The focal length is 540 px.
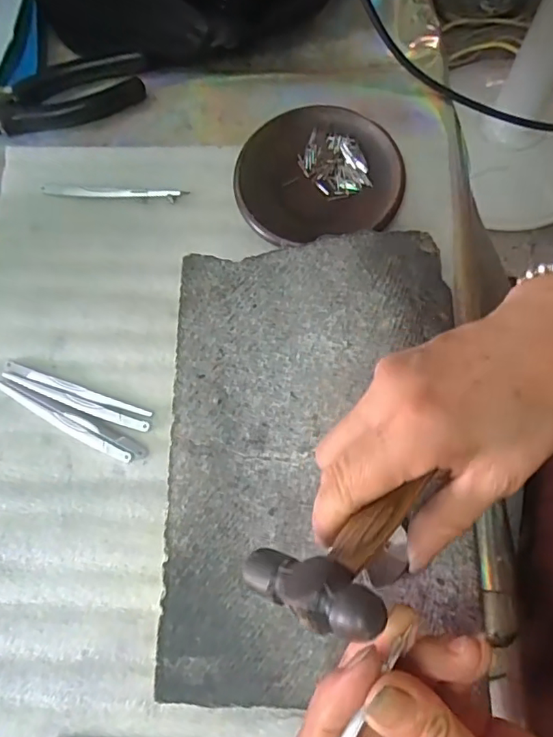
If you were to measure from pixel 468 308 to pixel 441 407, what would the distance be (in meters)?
0.18

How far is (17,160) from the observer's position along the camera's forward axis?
409 millimetres

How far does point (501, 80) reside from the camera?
42.66 inches

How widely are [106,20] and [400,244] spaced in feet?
1.05

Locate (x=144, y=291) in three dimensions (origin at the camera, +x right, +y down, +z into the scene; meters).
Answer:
(-0.089, -0.052, 0.369)

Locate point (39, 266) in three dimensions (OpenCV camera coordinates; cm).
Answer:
(-16.2, -7.0, 37.7)

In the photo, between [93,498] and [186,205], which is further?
[186,205]

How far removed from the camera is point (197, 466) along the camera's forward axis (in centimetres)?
27.4

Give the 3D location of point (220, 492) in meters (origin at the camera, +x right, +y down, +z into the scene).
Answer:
(-0.028, 0.062, 0.269)

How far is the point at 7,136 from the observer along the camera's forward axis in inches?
16.20

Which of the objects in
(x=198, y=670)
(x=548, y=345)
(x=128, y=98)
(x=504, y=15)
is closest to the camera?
(x=548, y=345)

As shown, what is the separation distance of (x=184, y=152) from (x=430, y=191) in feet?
0.60

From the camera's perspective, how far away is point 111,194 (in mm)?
395

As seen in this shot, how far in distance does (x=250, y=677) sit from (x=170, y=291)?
9.35 inches

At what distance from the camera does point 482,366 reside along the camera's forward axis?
20.5 cm

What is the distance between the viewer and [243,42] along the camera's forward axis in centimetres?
43.2

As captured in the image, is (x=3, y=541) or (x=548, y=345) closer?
(x=548, y=345)

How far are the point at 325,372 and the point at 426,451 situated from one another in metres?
0.10

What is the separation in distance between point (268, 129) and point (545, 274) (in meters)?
0.23

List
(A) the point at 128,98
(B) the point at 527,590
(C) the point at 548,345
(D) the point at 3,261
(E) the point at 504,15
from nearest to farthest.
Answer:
(C) the point at 548,345 < (B) the point at 527,590 < (D) the point at 3,261 < (A) the point at 128,98 < (E) the point at 504,15

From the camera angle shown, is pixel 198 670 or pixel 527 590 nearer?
pixel 198 670

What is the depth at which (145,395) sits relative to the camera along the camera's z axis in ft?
1.14

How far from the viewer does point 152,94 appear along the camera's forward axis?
0.43m
